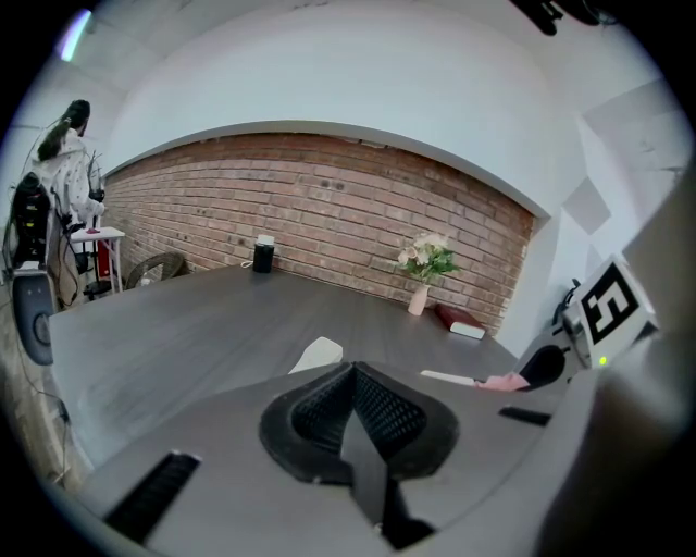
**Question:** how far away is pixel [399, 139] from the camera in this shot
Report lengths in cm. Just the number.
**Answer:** 52.1

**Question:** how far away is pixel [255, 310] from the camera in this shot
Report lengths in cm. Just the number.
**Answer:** 36.7

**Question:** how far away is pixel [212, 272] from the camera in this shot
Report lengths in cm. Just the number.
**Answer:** 49.8

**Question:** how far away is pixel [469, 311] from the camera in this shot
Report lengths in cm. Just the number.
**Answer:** 74.2

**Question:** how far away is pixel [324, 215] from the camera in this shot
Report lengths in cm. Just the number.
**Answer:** 71.1

